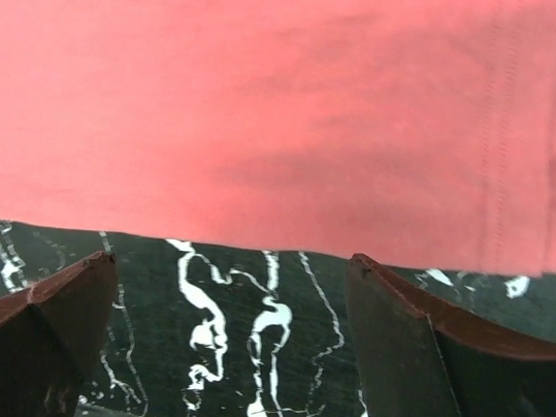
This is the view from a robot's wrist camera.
Operator: Report the depth value at the spot at pixel x=215, y=29. Spell it out.
Robot: nineteen centimetres
Operator: I'm wondering how far the spot at pixel x=190, y=188 is from the spot at pixel x=217, y=215. Spell it out.
Robot: two centimetres
Operator: What's the z-distance of the spot at pixel x=129, y=277 from the camera? Spell it out.
Robot: twenty-six centimetres
Operator: Does the spot at pixel x=405, y=209 appear deeper in the image than the spot at pixel x=497, y=77?
Robot: yes
Operator: Estimate how far the spot at pixel x=237, y=188 lies from the spot at pixel x=129, y=277 in the physical scene. Spell it out.
Robot: nine centimetres
